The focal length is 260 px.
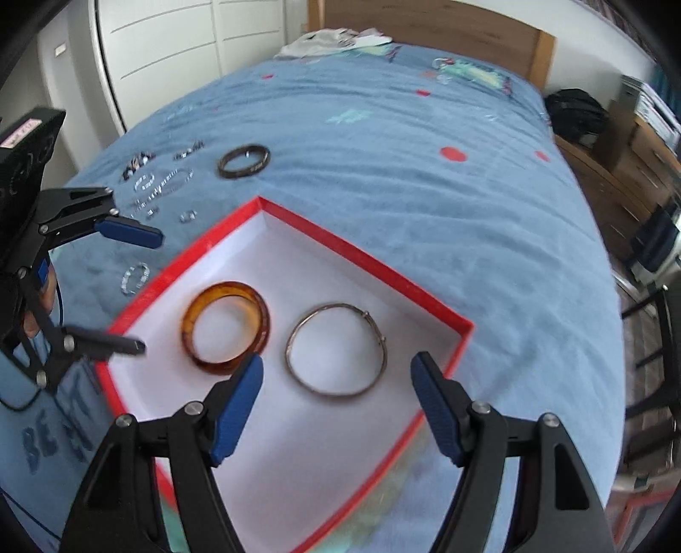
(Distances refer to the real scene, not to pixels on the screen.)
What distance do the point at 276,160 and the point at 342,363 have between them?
0.888 feet

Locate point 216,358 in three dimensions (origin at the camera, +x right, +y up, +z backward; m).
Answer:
(-0.089, -0.053, -0.174)

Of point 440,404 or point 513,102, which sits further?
point 513,102

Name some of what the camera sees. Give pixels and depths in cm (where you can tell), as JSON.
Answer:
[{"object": "red box", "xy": [361, 255], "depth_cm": 17.8}, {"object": "bed", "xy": [383, 127], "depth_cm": 38.0}, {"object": "wire bangle", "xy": [337, 349]}, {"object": "dark bangle", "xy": [244, 160]}]

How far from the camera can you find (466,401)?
0.075m

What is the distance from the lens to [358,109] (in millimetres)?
430

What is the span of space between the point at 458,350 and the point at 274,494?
0.483 feet

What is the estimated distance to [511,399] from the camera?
0.466 ft

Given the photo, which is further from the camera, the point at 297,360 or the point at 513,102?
the point at 513,102

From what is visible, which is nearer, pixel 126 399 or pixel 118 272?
pixel 126 399

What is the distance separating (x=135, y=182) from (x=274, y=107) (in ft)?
1.024

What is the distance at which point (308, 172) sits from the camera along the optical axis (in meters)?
0.290

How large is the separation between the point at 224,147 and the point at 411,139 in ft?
0.974

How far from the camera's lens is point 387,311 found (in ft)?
0.614

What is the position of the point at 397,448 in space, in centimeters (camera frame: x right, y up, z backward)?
(3.1, -8.4, -11.5)

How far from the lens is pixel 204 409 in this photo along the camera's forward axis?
7.1cm

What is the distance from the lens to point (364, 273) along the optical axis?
0.612 ft

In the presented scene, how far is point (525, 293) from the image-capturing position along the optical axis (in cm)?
19.0
